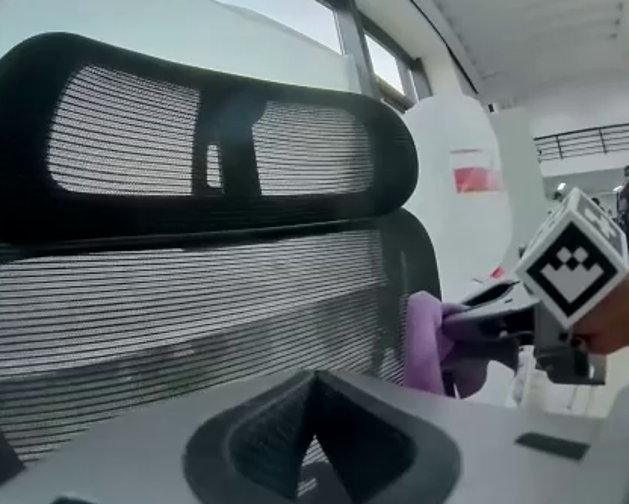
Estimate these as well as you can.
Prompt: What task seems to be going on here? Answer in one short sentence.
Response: Someone seems to be wiping a mesh office chair with a cloth held in a gripper.

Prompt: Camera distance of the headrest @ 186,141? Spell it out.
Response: One hundred sixty-six millimetres.

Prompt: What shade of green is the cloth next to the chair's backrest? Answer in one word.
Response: Purple

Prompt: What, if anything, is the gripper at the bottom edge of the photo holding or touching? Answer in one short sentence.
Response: Nothing can be seen held between its dark jaws, and it's not clear whether it is touching the chair.

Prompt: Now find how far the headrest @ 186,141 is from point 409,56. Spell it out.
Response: Two thousand three hundred forty-seven millimetres.

